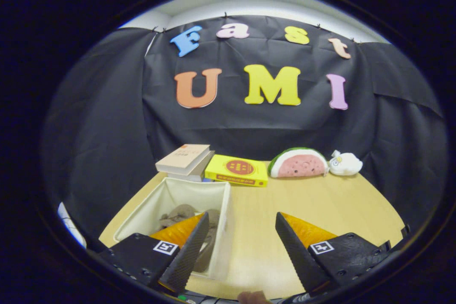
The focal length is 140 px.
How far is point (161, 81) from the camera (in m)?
0.738
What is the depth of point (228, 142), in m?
0.898
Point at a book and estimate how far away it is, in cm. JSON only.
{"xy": [234, 169], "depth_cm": 58.9}
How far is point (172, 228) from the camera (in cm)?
9.5
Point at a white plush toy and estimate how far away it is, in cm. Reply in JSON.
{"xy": [345, 164], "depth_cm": 57.6}
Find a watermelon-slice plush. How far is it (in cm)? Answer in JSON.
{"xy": [300, 162], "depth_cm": 58.9}
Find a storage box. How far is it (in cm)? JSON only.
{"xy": [205, 195], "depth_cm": 33.5}
